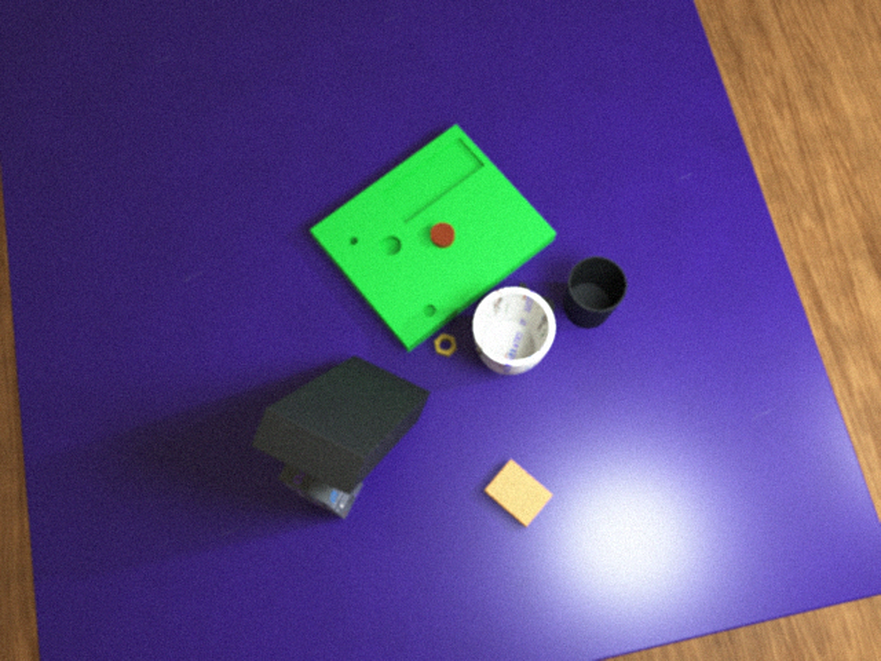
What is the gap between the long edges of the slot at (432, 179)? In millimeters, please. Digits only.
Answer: 42
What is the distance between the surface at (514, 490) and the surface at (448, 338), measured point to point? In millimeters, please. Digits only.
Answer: 160
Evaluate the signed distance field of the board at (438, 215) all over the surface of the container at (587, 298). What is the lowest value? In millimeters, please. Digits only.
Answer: 50
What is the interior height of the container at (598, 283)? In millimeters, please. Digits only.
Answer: 61
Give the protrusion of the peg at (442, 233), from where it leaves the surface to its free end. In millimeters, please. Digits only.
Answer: 10
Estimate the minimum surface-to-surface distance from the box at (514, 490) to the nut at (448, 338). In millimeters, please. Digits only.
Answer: 117
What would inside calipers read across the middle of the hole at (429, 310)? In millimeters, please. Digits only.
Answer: 13
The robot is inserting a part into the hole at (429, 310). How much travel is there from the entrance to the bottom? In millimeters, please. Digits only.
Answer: 9
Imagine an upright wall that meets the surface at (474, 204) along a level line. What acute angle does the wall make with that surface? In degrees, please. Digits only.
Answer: 90
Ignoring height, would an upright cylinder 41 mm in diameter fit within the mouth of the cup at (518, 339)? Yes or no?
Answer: yes
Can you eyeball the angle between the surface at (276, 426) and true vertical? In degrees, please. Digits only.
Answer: 61
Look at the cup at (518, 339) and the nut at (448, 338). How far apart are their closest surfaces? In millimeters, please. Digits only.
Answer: 21
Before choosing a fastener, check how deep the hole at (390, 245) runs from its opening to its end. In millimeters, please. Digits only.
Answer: 11
